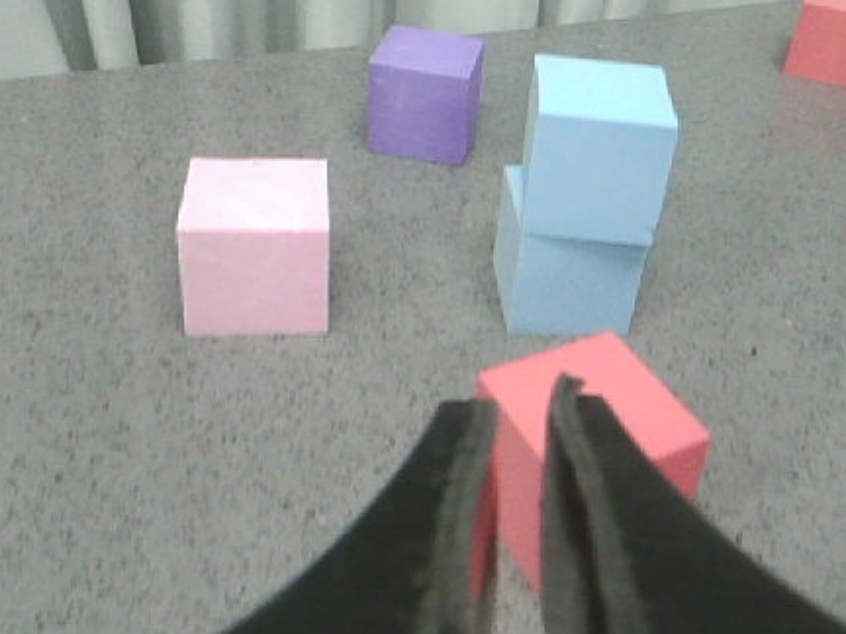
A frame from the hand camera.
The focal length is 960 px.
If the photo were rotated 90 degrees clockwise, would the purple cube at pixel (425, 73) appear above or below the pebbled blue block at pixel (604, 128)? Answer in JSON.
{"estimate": "above"}
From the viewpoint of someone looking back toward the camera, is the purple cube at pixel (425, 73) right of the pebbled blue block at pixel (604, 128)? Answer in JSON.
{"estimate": "yes"}
